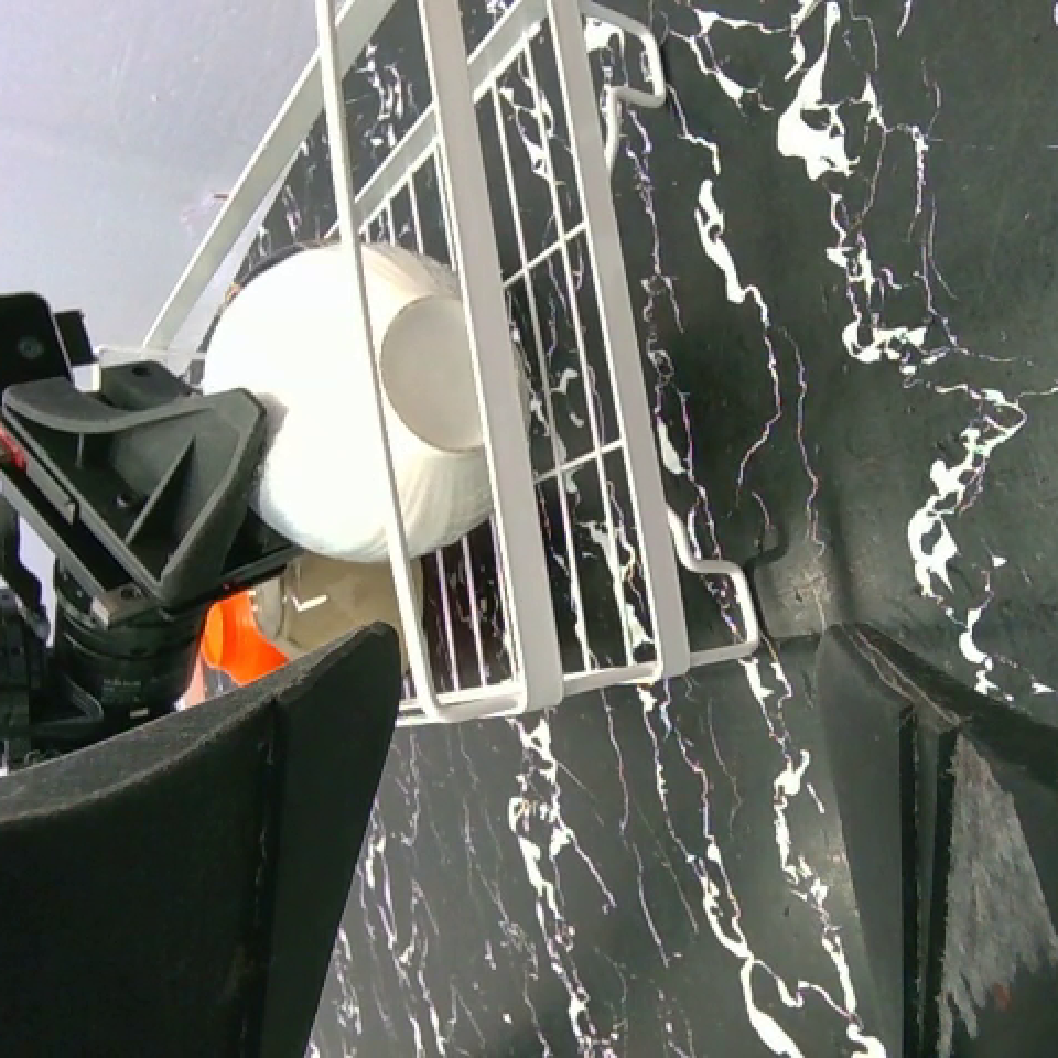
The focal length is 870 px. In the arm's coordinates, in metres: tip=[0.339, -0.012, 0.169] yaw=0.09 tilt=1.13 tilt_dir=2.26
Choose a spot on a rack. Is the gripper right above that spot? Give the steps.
Rack: at (486, 638)
Spot straight below the gripper: (1024, 582)
Error right in the image ≈ -0.299 m
Error up in the image ≈ -0.051 m
Image right, in the arm's axes = (cos(yaw), sin(yaw)) = (cos(0.09), sin(0.09)) = (0.996, 0.090)
Image up, in the arm's axes = (-sin(yaw), cos(yaw)) = (-0.090, 0.996)
Move = error right * image right + error up * image up = -0.299 * (0.996, 0.090) + (-0.051) * (-0.090, 0.996) = (-0.293, -0.078) m
Goal = tip + move = (0.339, -0.012) + (-0.293, -0.078) = (0.046, -0.090) m
Distance to move = sqrt((-0.293)^2 + (-0.078)^2) = 0.303 m
Lined up (within 0.02 m)? 0.303 >= 0.02, so no
